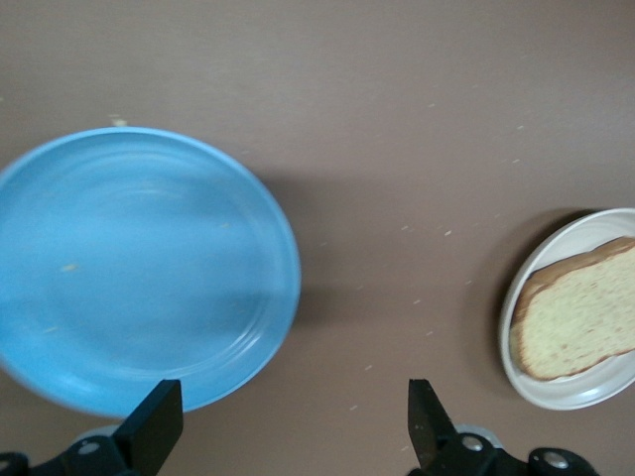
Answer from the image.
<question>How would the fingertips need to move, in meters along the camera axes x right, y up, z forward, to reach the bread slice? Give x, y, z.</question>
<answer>0.235, 0.000, 0.174</answer>
